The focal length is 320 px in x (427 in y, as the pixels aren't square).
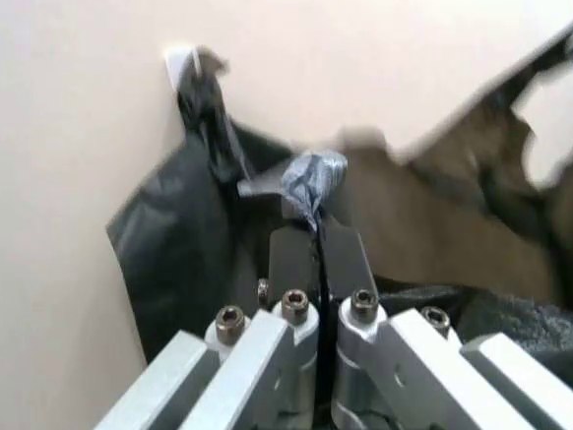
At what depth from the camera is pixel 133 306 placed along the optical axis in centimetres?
29.8

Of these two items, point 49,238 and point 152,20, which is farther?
point 152,20

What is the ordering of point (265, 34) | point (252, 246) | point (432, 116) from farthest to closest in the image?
point (432, 116)
point (265, 34)
point (252, 246)

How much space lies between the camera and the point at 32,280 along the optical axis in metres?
0.298

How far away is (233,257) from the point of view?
0.375 metres

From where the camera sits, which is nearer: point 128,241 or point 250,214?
point 128,241

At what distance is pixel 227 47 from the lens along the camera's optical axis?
1.490 ft

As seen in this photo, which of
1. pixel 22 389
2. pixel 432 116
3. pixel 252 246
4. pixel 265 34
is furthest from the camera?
pixel 432 116

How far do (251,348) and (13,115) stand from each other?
361 mm

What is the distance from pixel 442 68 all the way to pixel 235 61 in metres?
0.573

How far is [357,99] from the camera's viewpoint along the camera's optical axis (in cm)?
59.9

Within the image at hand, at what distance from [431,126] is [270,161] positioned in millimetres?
462

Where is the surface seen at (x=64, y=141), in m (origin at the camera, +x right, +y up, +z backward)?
(-0.232, 0.058, -0.327)

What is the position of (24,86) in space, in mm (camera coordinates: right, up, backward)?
(-264, 97, -313)

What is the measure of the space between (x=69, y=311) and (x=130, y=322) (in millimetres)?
58

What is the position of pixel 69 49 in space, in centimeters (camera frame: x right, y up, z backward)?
(-23.6, 13.5, -34.0)

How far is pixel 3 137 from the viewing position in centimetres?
29.9

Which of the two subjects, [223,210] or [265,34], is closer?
[223,210]

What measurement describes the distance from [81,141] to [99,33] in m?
0.099

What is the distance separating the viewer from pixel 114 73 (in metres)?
0.364

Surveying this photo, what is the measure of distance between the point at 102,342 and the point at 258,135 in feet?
0.864

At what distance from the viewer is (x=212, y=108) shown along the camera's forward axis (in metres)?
0.389

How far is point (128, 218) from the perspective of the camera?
311 millimetres
